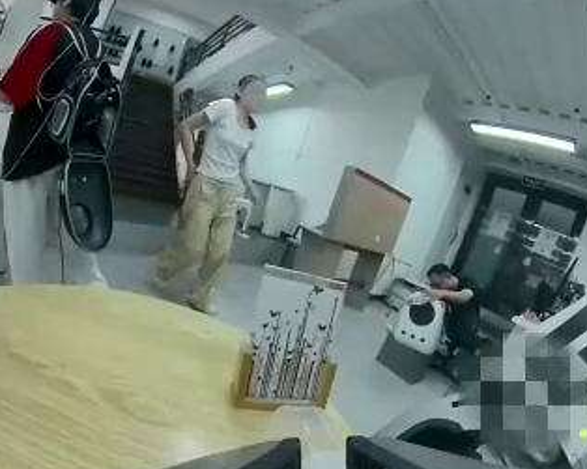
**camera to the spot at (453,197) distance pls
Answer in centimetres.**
424.6

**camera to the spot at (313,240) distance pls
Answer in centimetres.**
257.1

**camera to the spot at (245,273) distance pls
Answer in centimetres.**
318.1

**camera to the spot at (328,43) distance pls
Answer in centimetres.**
322.7

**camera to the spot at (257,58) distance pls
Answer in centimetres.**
407.5

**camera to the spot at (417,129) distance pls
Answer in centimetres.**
320.7

